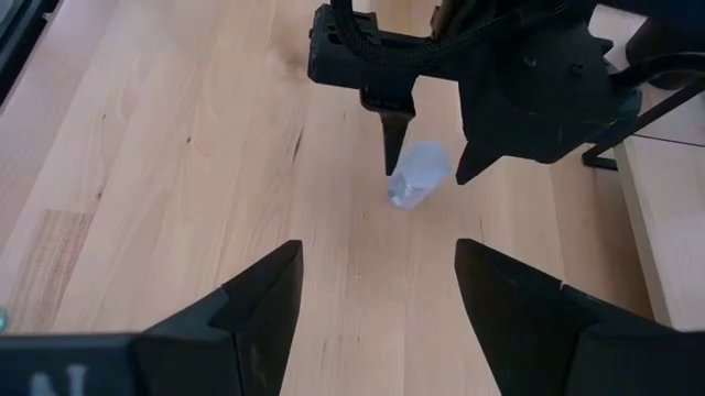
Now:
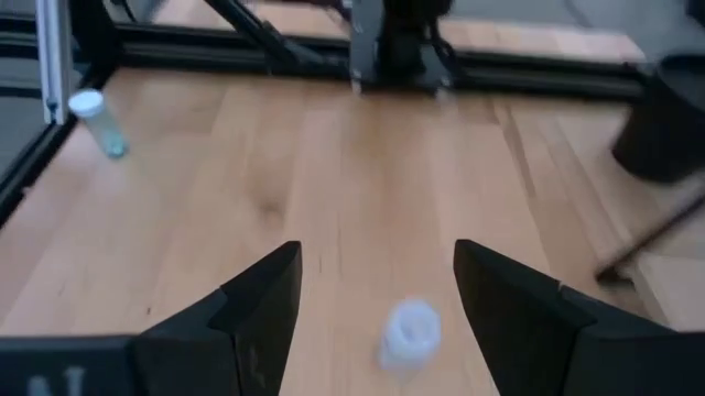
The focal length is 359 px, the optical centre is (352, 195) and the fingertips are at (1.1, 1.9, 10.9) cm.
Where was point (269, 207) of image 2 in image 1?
[296, 61]
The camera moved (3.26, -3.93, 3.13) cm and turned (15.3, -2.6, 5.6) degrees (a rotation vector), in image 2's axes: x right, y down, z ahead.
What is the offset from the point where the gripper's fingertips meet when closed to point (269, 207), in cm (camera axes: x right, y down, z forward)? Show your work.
Match in image 1: (296, 61)
Lens distortion: small
Without the rotation = (296, 61) rotated by (-15.3, 2.6, -5.6) degrees = (308, 168)
Disparity in x = 308 − 269 = 39 px
Pixels from centre = 308 − 352 = -44 px
Depth = (focal length × move right − pixels from centre × move ahead) / disparity = (359 × 3.26 − (-44) × 3.13) / 39 = (1170.34 − (-137.72)) / 39 = 1308.06 / 39 = 33.5 cm
Right of the camera = (x − centre x) × depth / focal length = (269 − 352) × 33.5 / 359 = -7.7 cm
Down from the camera = (y − centre y) × depth / focal length = (207 − 195) × 33.5 / 359 = 1.1 cm
From the fingertips = (right, down, depth) − fingertips = (-7.7, 1.1, 33.5) − (1.1, 1.9, 10.9) = (-8.8, -0.8, 22.6) cm
Would closing now pinch that exact spot? no
